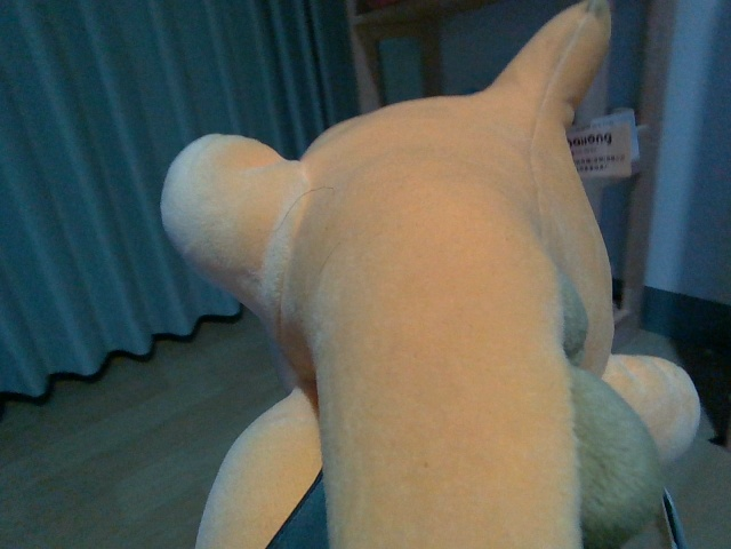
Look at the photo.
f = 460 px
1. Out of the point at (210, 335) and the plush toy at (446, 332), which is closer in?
Closer: the plush toy at (446, 332)
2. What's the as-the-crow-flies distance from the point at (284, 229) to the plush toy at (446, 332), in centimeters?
Around 6.4 cm, point to point.
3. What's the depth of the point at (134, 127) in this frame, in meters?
Close to 1.094 m.
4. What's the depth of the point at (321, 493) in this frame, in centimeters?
6.3 cm from the camera.
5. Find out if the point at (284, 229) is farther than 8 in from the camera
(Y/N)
N
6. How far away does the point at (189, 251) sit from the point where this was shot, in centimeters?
Roughly 12.6 cm.
